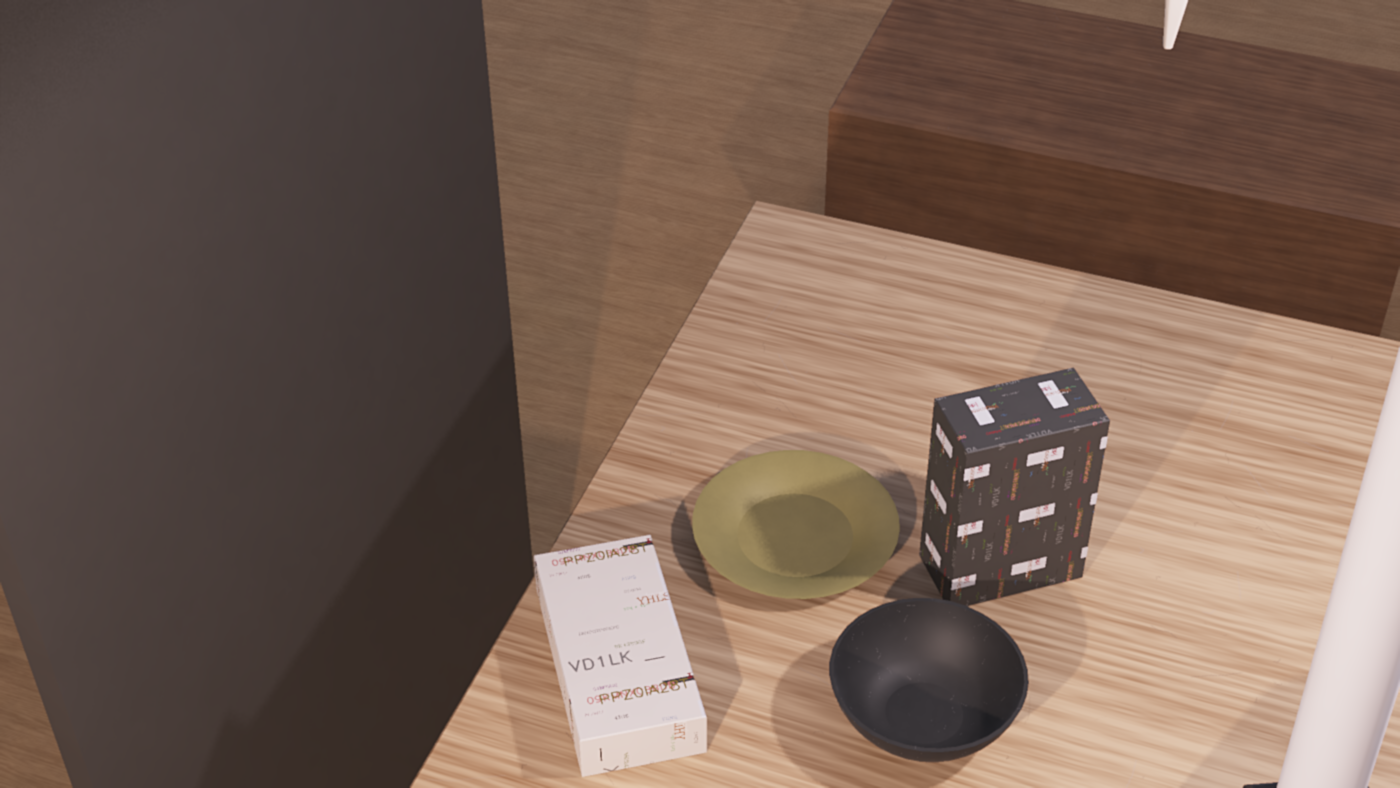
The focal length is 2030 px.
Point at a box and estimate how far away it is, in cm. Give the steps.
Position in the image: (619, 656)
Endpoints: (556, 669), (681, 639)
Apparent span = √((681 - 556)² + (669 - 639)²) = 129 px
Actual span ≈ 8.8 cm
Distance from the camera = focal length · actual span / apparent span = 2030 · 8.8 / 129 = 138.5 cm
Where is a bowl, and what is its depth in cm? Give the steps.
Position in the image: (928, 678)
Endpoints: (864, 613), (992, 741)
Apparent span = √((992 - 864)² + (741 - 613)²) = 181 px
Actual span ≈ 12.4 cm
Distance from the camera = focal length · actual span / apparent span = 2030 · 12.4 / 181 = 139.1 cm
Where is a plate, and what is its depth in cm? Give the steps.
Position in the image: (795, 524)
Endpoints: (692, 524), (898, 524)
Apparent span = 898 - 692 = 206 px
Actual span ≈ 15.3 cm
Distance from the camera = focal length · actual span / apparent span = 2030 · 15.3 / 206 = 150.8 cm
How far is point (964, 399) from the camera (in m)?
1.393
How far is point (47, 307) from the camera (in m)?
1.288
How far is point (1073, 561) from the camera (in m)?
1.468
